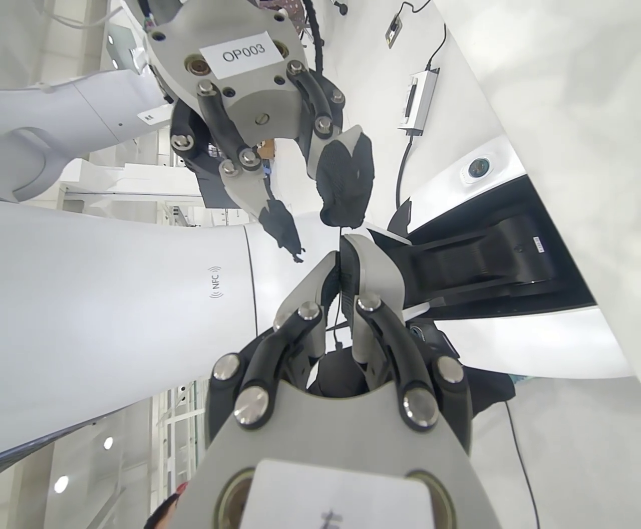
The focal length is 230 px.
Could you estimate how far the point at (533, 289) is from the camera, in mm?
Around 564 mm.
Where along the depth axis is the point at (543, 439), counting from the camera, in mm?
Approximately 776 mm.
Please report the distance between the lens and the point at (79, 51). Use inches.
147.7 in or so.
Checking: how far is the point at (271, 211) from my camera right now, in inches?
4.6 in, roughly.
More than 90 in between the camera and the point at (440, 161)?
nope
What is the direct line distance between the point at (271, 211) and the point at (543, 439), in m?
I'd say 1.210 m.
